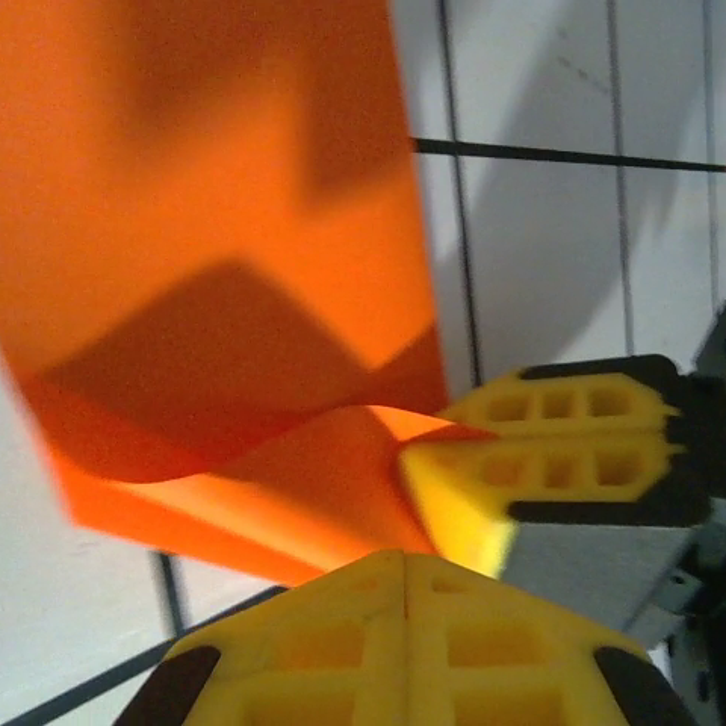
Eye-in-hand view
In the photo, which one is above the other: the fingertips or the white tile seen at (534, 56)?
The white tile seen at (534, 56).
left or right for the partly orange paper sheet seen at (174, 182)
left
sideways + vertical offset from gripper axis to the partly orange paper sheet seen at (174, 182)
4.3 centimetres left, then 5.3 centimetres up.
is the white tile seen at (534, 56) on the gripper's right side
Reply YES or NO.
YES.
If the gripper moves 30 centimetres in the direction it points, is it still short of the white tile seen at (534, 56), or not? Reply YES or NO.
NO.
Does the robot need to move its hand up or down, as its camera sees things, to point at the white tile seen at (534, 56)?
up
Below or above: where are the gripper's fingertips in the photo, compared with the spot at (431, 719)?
Above.
